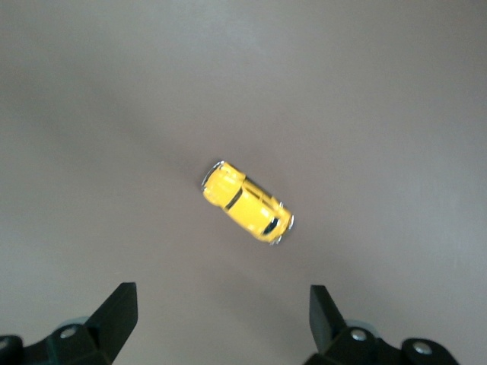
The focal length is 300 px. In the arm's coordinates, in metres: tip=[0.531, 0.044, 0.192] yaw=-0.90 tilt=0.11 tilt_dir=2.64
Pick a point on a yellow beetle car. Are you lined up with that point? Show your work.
Yellow beetle car: at (227, 188)
Where the gripper would land: (248, 217)
Error right in the picture ≈ -0.023 m
Error up in the picture ≈ 0.031 m
Picture right, in the arm's axes = (cos(yaw), sin(yaw)) = (cos(-0.90), sin(-0.90)) = (0.622, -0.783)
Picture up, in the arm's axes = (-sin(yaw), cos(yaw)) = (0.783, 0.622)
Move = error right * picture right + error up * picture up = -0.023 * (0.622, -0.783) + 0.031 * (0.783, 0.622) = (0.010, 0.037) m
Goal = tip + move = (0.531, 0.044) + (0.010, 0.037) = (0.541, 0.081) m
Distance to move = sqrt(0.010^2 + 0.037^2) = 0.038 m
Lined up (within 0.02 m)? 0.038 >= 0.02, so no
